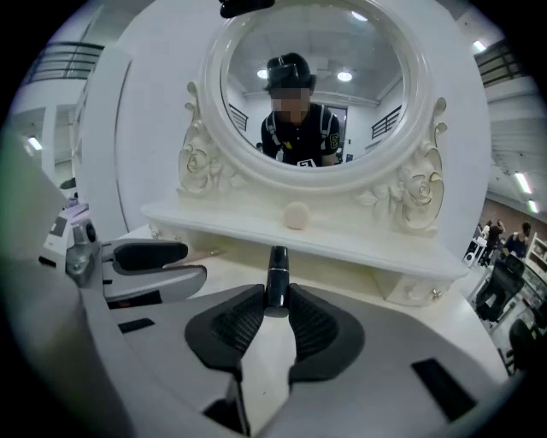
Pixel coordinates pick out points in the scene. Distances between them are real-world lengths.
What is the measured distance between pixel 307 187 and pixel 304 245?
0.12 meters

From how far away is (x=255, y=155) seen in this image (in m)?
0.24

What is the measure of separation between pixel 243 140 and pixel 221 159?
0.07 meters

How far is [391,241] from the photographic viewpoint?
18.3cm

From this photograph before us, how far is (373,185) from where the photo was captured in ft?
0.68

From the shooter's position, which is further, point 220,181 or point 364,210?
point 220,181

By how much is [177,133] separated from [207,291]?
1.362 ft

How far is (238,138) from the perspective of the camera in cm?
23.9

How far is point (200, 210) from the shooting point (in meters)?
0.25

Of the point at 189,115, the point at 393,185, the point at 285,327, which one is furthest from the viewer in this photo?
the point at 189,115

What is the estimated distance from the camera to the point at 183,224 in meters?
0.19

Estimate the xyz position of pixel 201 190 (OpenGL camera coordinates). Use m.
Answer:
(-0.194, 0.077, -0.302)

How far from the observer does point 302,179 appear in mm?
227

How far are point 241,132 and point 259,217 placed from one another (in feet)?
0.70

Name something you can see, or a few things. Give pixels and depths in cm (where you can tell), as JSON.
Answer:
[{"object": "slim black makeup tube", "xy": [276, 272]}, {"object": "beige sponge", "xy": [294, 216], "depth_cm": 19.0}, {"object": "ornate oval mirror", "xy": [316, 93]}]

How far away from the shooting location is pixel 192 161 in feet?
0.88

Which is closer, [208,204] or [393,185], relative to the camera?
[393,185]

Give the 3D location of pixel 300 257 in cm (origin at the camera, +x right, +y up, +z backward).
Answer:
(5.2, -8.2, -27.0)
